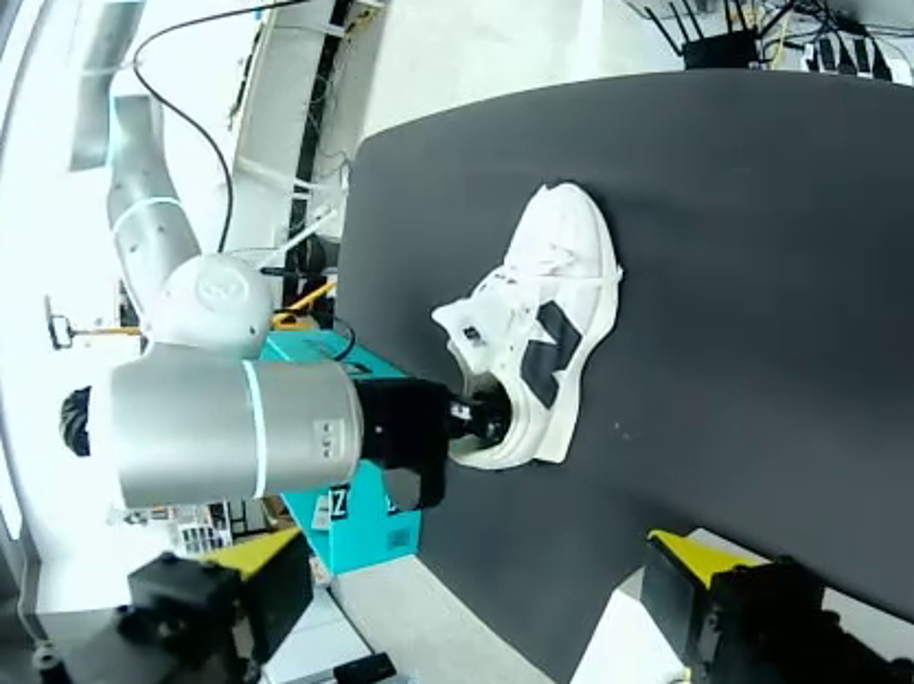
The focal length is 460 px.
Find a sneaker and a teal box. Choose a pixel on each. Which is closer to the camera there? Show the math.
Sneaker: pixel (527, 334), depth ≈ 40.3 cm
Teal box: pixel (351, 525), depth ≈ 62.4 cm
Depths: 40.3 < 62.4
Closer to the camera: sneaker
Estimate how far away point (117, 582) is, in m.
2.601
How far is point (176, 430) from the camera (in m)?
0.234
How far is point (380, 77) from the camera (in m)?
2.316
